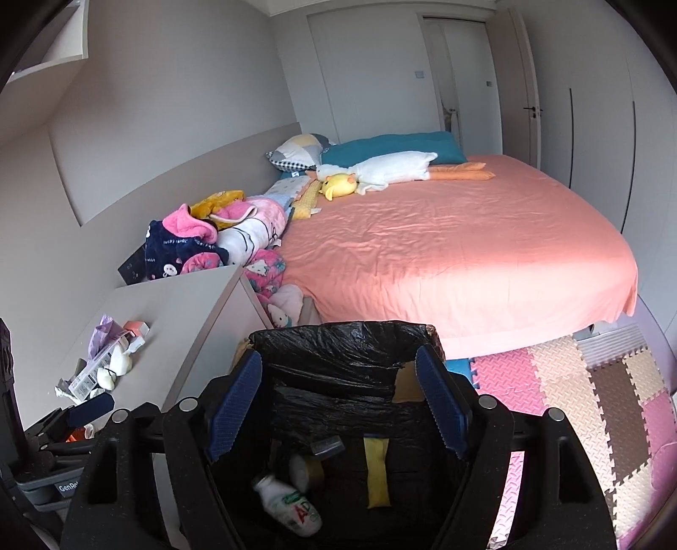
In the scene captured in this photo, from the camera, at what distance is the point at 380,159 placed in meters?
1.42

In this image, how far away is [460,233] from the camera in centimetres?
88.5

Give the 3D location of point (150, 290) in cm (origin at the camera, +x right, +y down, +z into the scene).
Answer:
(-41.7, 1.3, 46.4)

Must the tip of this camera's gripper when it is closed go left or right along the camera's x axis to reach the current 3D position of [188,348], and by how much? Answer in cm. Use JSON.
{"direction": "left", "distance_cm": 20.4}

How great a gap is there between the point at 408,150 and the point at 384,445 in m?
1.65

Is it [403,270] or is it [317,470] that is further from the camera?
[403,270]

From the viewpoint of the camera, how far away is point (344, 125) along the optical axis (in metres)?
2.43

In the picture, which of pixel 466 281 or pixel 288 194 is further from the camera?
pixel 288 194

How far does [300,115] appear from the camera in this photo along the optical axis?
2.37 m

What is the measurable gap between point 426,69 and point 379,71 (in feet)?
1.71

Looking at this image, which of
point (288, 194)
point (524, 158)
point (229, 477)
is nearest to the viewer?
point (229, 477)

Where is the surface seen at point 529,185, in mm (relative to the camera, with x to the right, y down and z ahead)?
(1076, -564, 1100)

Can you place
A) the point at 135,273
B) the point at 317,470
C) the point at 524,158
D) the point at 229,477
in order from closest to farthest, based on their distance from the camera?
the point at 229,477 < the point at 317,470 < the point at 135,273 < the point at 524,158

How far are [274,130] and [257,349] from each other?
1.97 m

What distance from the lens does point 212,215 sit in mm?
792

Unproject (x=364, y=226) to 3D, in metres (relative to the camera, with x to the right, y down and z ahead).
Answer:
(0.105, -0.248, 1.080)

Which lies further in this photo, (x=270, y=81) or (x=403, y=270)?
(x=270, y=81)

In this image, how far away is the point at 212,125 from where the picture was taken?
1031 mm

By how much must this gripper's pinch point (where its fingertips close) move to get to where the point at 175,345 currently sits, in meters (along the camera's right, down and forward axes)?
(-0.233, 0.050, 0.178)

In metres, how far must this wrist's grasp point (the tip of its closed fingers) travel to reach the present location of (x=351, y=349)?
0.28

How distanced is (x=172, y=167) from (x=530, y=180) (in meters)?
1.84

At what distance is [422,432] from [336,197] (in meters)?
1.28

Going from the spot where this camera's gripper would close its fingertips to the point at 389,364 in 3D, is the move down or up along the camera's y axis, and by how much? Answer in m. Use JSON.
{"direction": "down", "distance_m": 0.094}

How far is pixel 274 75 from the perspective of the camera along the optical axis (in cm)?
181.3

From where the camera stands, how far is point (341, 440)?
1.379ft

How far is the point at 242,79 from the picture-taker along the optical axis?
4.194 ft

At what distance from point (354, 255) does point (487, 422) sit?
0.86m
